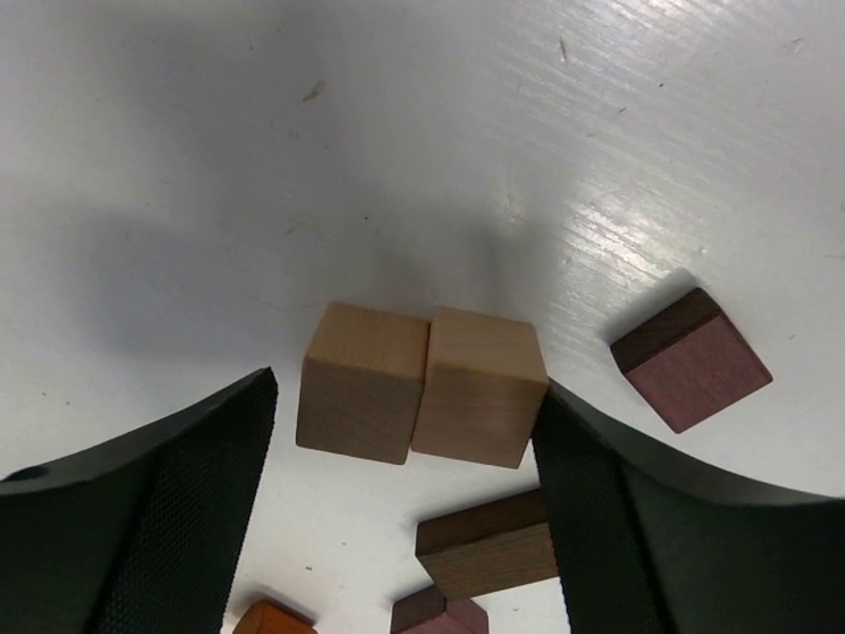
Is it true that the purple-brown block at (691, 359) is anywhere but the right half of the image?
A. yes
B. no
B. no
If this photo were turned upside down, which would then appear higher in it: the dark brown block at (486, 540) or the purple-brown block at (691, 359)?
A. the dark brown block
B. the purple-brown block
A. the dark brown block
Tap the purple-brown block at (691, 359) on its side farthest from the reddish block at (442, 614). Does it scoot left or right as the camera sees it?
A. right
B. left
B. left
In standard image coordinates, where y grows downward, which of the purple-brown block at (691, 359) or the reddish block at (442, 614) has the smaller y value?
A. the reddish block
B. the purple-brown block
B. the purple-brown block
